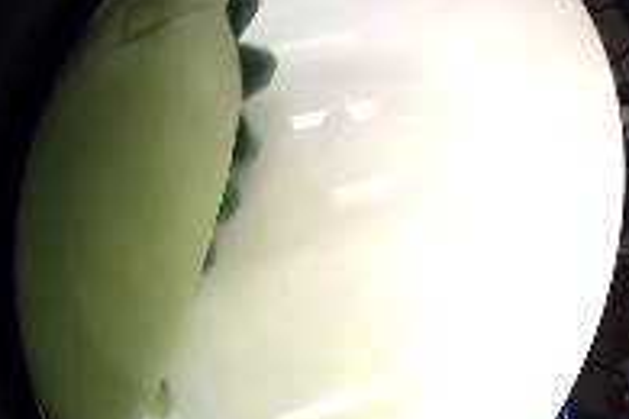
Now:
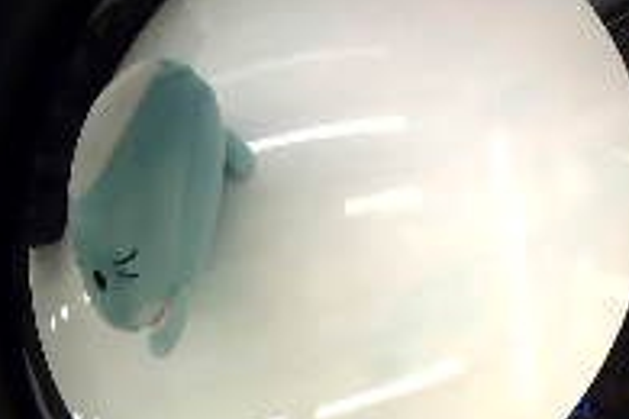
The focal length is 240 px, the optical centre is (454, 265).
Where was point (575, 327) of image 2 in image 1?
out of view
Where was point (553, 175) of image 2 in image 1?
[342, 160]
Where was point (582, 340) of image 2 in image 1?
out of view
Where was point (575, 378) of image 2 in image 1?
out of view
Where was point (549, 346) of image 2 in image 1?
out of view
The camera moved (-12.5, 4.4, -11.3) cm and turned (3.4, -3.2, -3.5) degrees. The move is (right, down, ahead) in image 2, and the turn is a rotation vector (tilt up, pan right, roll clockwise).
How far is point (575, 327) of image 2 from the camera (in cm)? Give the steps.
In image 1: out of view, so can't triangulate
Depth: about 22.1 cm
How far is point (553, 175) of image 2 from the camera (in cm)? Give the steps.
In image 1: (342, 160)
Lens distortion: too large to triangulate
Depth: about 20.0 cm
